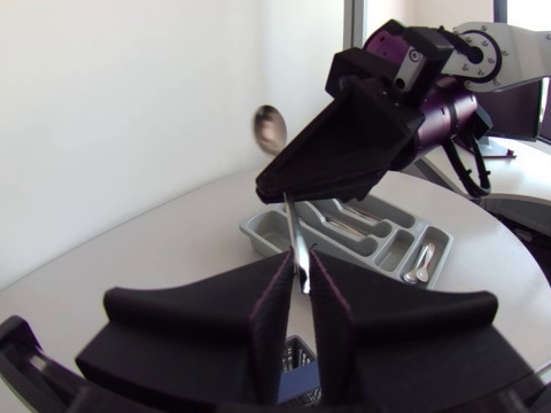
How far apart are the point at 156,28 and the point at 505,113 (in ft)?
4.56

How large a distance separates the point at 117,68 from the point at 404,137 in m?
0.62

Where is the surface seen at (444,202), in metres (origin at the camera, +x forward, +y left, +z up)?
(0.624, -0.476, 0.004)

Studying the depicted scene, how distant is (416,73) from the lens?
0.350ft

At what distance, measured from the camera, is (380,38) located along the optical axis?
19.2cm

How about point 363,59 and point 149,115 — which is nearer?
point 363,59

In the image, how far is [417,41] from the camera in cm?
9.1

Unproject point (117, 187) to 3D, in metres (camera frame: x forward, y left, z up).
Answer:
(0.584, 0.410, 0.041)

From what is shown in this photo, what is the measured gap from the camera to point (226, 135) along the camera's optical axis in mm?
768

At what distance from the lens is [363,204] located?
59.7 cm

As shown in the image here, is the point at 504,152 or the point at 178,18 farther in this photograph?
the point at 504,152

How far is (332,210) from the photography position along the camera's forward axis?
0.59 metres

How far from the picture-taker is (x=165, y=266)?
0.49m

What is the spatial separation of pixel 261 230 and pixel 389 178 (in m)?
0.46

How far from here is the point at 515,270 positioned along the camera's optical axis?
37.9 centimetres

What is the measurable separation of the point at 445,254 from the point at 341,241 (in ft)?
0.72

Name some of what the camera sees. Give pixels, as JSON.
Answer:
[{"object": "spoon", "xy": [269, 124]}]

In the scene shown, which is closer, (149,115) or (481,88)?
(481,88)
